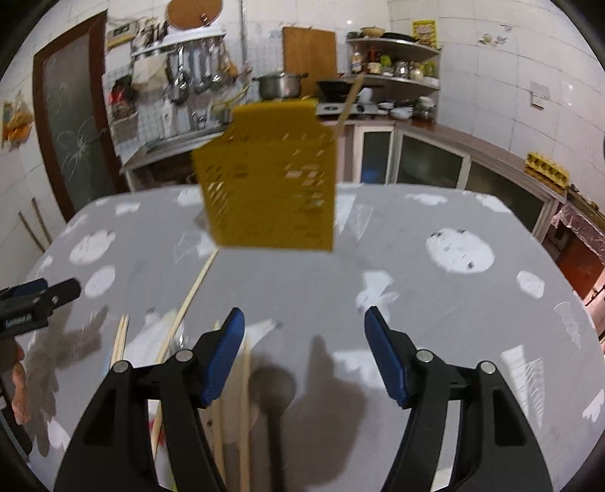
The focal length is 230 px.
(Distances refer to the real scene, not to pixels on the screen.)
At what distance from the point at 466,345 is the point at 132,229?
0.49 metres

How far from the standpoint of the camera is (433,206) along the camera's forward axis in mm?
347

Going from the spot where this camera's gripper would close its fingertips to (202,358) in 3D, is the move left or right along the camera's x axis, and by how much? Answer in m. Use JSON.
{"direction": "left", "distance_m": 0.039}

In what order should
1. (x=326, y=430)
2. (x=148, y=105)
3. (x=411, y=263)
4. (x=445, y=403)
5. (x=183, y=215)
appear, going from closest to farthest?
1. (x=445, y=403)
2. (x=326, y=430)
3. (x=411, y=263)
4. (x=183, y=215)
5. (x=148, y=105)

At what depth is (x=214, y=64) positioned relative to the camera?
103.0cm

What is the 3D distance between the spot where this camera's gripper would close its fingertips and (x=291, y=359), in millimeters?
68

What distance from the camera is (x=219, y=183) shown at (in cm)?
23.4

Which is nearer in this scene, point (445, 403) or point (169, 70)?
point (445, 403)

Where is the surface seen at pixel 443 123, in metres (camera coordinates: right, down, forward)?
(1.112, -0.986, 1.405)

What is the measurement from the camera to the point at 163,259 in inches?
10.57

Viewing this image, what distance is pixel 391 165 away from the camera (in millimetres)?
1413

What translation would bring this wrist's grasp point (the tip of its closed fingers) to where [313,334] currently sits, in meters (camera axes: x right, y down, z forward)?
(0.008, 0.037, 0.061)

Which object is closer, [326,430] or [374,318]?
[374,318]

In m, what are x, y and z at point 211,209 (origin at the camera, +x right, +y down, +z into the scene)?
(-0.107, -0.045, 0.257)

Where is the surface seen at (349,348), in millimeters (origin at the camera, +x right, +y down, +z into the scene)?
(38, 82, 177)

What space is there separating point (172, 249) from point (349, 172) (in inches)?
49.59

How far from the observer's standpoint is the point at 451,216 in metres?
0.33

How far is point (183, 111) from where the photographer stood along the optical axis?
3.751 ft

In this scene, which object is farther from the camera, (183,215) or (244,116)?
(183,215)

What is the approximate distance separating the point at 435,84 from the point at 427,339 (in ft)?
6.30

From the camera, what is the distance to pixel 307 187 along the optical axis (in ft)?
0.75

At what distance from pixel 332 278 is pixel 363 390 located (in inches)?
4.73

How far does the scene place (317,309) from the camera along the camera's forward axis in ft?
0.69

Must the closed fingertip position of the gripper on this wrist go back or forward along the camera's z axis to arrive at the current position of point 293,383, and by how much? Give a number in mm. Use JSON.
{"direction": "forward", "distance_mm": 26}

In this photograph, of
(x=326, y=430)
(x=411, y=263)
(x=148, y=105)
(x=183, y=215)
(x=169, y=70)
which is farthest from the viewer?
(x=148, y=105)

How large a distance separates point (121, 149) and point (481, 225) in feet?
5.81

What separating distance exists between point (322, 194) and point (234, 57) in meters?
1.50
